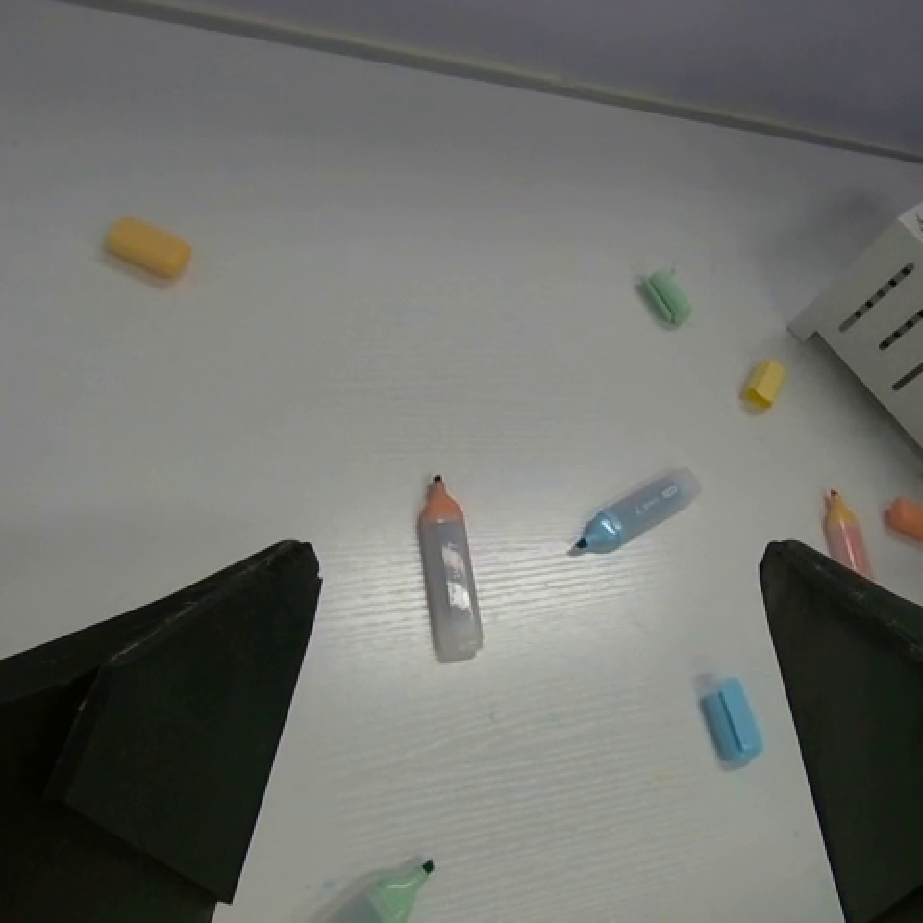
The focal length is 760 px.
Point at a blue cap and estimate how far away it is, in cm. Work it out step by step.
Position in the image: (729, 718)
Edges: (718, 686), (746, 762)
Size in pixels = √((746 − 718)² + (762 − 686)²) = 81 px
Physical size ≈ 4.4 cm
Distance = focal length × physical size ÷ size in pixels = 760 × 4.4 ÷ 81 = 41.3 cm
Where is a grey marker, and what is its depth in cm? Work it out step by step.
Position in the image: (449, 570)
Edges: (434, 476), (460, 660)
Size in pixels = √((460 − 434)² + (660 − 476)²) = 186 px
Physical size ≈ 10.5 cm
Distance = focal length × physical size ÷ size in pixels = 760 × 10.5 ÷ 186 = 42.9 cm
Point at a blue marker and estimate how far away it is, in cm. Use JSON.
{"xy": [635, 512], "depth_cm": 46.9}
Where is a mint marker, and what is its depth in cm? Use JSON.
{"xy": [385, 895], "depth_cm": 33.2}
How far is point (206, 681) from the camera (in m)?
0.106
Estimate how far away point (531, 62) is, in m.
0.665
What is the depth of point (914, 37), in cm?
73.4
